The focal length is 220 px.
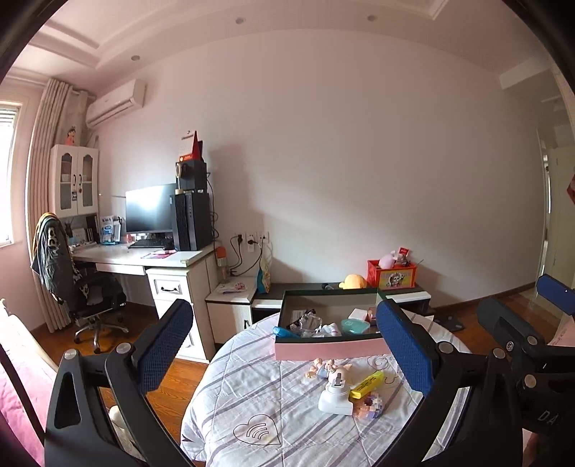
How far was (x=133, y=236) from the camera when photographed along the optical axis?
168.6 centimetres

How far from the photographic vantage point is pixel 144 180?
163.6cm

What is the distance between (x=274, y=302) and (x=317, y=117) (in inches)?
52.50

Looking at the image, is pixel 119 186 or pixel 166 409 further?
pixel 119 186

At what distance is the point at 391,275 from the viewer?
1364mm

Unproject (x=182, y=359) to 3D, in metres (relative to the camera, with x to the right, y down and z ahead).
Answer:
(-0.702, 0.854, 1.255)

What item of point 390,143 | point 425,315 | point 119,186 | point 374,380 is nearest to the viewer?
point 374,380

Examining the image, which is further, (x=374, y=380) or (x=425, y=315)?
(x=425, y=315)

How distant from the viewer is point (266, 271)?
59.23 inches

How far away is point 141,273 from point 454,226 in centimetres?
236.1

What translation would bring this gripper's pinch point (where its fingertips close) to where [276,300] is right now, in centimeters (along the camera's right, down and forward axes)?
(-4.0, 37.0, 123.7)

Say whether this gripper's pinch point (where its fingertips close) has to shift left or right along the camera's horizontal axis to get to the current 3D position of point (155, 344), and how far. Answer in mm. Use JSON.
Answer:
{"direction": "left", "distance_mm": 49}

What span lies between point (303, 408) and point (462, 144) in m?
2.201

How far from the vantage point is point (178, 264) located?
1.117 meters

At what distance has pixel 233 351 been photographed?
1.401 ft

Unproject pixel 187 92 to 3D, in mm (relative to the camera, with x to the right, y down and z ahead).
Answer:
(-832, -1256, 1491)

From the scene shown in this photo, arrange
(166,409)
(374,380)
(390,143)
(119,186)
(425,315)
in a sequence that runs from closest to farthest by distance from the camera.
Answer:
(374,380)
(166,409)
(425,315)
(390,143)
(119,186)

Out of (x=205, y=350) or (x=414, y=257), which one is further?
(x=414, y=257)

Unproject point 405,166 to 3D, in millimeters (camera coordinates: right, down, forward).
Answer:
(942, -538, 1449)

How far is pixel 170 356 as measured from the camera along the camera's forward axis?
0.077 metres

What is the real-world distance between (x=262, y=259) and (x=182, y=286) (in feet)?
1.949

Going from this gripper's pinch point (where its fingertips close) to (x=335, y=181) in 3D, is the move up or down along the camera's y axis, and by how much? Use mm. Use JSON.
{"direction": "up", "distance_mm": 424}

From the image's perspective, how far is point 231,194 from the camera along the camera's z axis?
1584mm

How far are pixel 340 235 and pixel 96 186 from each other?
2459 millimetres

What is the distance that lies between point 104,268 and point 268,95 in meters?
1.761

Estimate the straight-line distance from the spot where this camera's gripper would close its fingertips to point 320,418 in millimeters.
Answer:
274

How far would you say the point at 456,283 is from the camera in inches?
60.25
